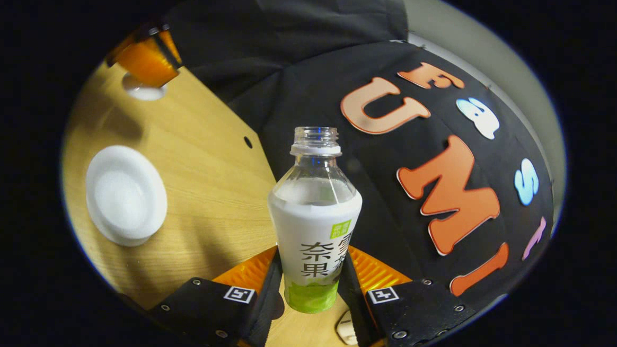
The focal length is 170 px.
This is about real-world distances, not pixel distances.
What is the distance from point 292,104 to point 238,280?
0.69 metres

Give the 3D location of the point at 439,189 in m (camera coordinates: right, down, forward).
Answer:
(0.418, 0.059, 0.424)

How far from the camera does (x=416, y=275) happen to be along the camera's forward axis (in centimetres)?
36.0

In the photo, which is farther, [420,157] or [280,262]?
[420,157]

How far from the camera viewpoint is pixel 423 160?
0.48m

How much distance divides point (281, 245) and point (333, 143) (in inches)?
3.21

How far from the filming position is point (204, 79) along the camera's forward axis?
62.8 cm

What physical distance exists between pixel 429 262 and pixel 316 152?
0.56 meters

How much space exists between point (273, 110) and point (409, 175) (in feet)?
1.94

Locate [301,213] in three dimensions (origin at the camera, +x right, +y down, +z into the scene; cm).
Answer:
(-0.3, 2.3, 8.6)

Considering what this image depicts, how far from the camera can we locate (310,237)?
8.8cm

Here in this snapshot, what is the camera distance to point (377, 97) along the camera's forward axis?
61.8cm

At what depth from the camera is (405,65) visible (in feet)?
2.27

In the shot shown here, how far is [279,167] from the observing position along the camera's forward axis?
64.7 centimetres

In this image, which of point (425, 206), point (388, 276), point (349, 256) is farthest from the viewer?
point (425, 206)

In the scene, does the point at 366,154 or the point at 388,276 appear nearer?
the point at 388,276

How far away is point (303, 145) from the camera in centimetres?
9.4

